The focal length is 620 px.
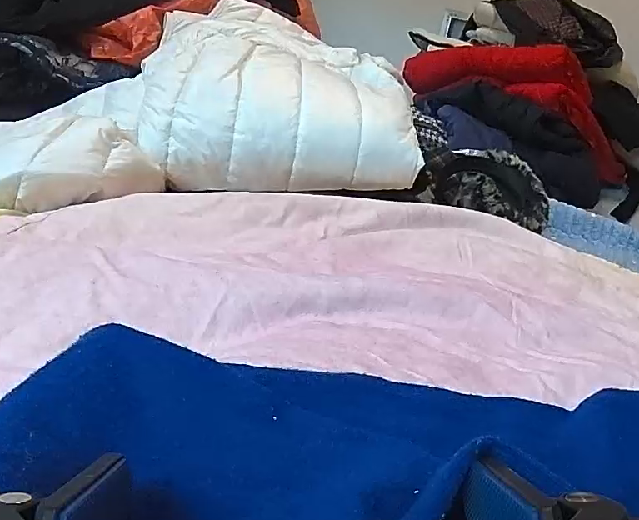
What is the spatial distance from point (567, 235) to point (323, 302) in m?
0.650

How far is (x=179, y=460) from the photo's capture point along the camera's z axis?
0.164 m

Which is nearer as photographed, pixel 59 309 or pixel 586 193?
pixel 59 309

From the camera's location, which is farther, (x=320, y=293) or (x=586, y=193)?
(x=586, y=193)

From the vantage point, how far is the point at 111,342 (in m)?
0.200

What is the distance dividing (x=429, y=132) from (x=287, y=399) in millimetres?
1526

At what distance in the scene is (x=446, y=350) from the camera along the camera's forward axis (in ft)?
1.069

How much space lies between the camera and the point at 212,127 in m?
0.564

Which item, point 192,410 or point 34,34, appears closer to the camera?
point 192,410

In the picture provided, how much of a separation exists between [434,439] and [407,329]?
0.116 meters

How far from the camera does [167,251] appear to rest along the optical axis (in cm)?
39.1

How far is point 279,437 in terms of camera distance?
18.4 cm

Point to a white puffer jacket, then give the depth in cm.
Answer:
[240, 118], 57.0 cm

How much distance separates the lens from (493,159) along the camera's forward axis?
720mm

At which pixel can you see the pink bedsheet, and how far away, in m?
[57, 302], 0.293 m

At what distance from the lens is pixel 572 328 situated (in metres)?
0.401

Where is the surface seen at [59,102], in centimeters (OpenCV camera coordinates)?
(-29.1, -18.2, 64.9)

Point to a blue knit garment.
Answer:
(307, 460)

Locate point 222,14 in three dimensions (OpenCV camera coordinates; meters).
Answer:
(-0.117, -0.304, 0.724)

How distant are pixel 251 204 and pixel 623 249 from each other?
1.966 feet
